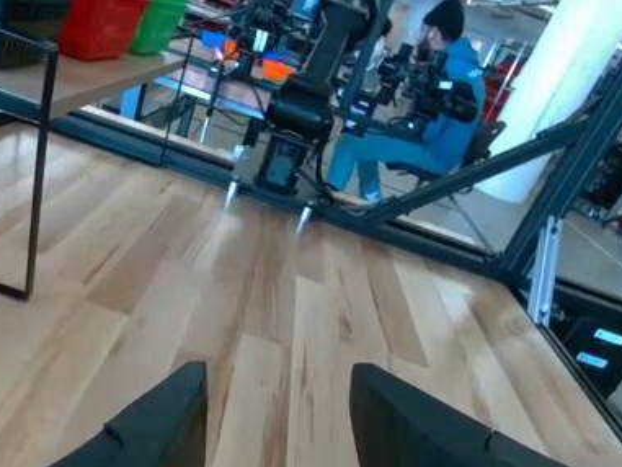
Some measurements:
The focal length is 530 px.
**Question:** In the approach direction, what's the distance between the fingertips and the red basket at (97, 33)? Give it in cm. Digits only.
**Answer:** 39.8

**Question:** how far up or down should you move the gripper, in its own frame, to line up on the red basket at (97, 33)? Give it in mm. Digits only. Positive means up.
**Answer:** 114

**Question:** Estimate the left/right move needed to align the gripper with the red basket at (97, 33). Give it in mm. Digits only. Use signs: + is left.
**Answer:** 133

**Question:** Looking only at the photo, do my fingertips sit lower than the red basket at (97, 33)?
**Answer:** yes

